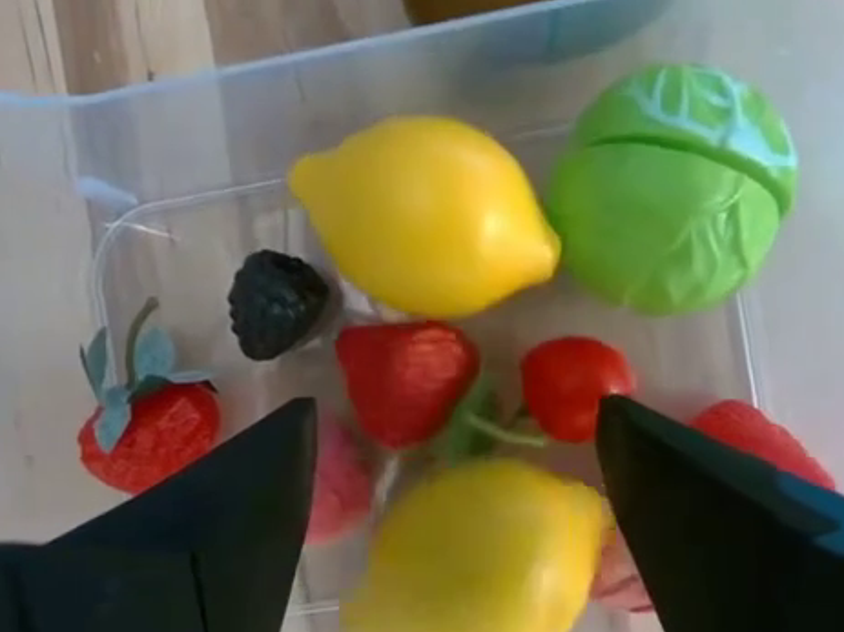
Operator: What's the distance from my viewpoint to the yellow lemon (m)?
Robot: 0.119 meters
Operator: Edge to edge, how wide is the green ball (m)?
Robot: 0.045 meters
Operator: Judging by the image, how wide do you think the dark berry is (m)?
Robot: 0.022 meters
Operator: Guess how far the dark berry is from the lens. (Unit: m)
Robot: 0.143 meters
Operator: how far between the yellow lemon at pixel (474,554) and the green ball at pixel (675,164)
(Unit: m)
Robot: 0.086 meters
